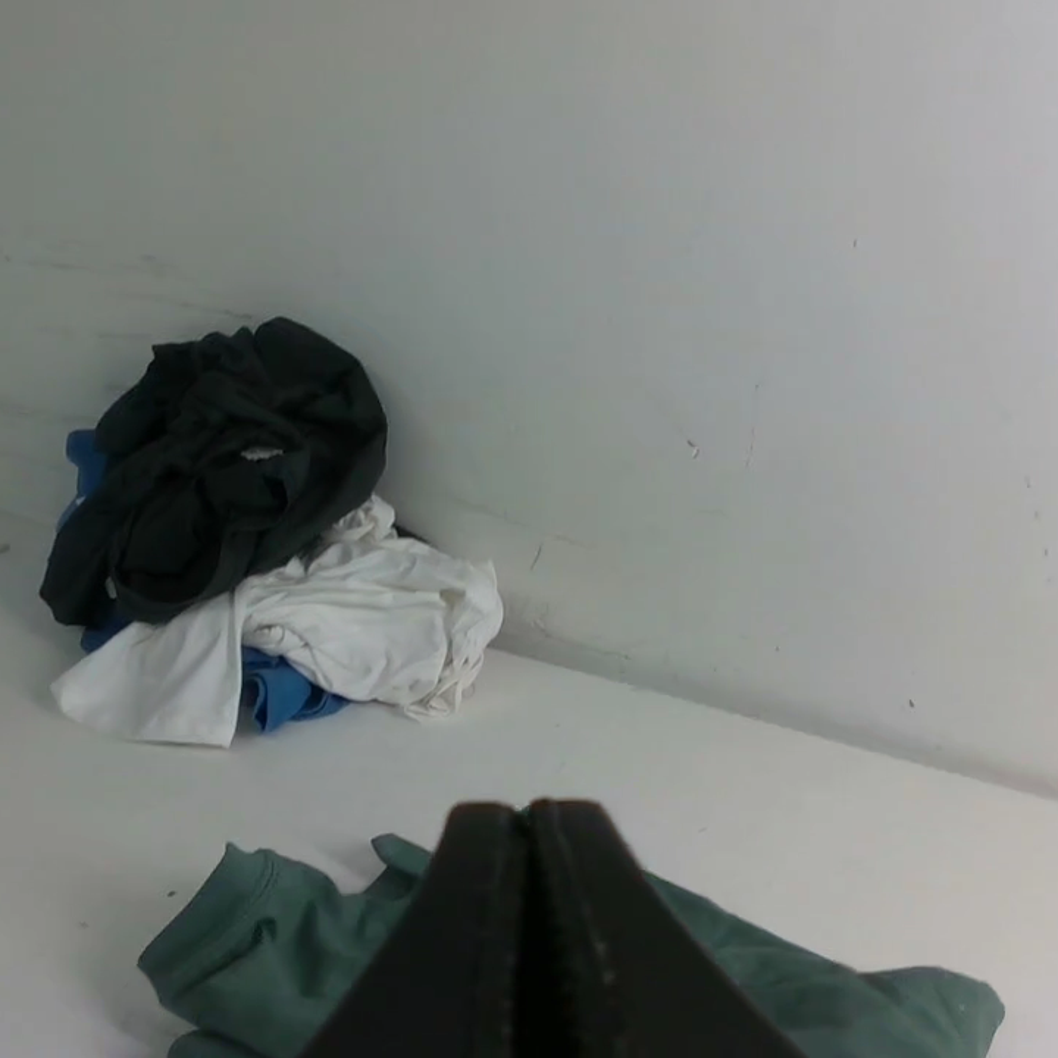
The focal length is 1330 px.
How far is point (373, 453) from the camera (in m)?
0.918
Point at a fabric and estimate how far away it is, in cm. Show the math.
Pixel: (238, 438)
Edges: (55, 542), (366, 379)
Apparent span = sqrt((366 - 55)^2 + (542 - 379)^2) = 351 px
True span: about 25.6 cm
Depth = focal length * true span / apparent span = 1330 * 25.6 / 351 = 97.0 cm
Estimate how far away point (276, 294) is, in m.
0.957
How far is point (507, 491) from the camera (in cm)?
93.0
